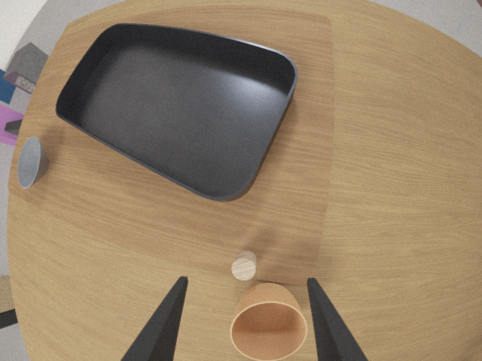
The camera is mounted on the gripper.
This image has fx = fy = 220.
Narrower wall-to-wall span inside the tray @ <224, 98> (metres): 0.182
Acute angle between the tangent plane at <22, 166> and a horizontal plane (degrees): 60
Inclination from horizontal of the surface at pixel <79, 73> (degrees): 90
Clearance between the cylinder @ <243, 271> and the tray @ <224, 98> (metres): 0.058
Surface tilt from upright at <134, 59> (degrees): 90
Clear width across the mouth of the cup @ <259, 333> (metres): 0.070
